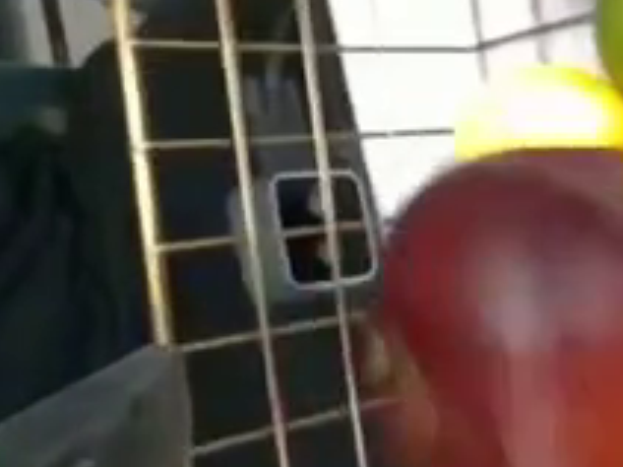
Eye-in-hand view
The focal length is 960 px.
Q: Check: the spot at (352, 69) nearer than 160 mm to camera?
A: no
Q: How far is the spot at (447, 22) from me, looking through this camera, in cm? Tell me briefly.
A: The distance between the lens and the spot at (447, 22) is 34 cm.
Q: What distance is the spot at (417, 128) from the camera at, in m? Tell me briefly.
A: The depth of the spot at (417, 128) is 0.35 m.
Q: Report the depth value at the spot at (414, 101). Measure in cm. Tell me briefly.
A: Along the camera's viewing axis, the spot at (414, 101) is 35 cm out.
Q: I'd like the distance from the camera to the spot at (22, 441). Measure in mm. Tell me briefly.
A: Looking through the camera, the spot at (22, 441) is about 85 mm away.
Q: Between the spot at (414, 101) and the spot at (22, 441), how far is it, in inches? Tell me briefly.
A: The spot at (414, 101) lies at a distance from the spot at (22, 441) of about 11 in.
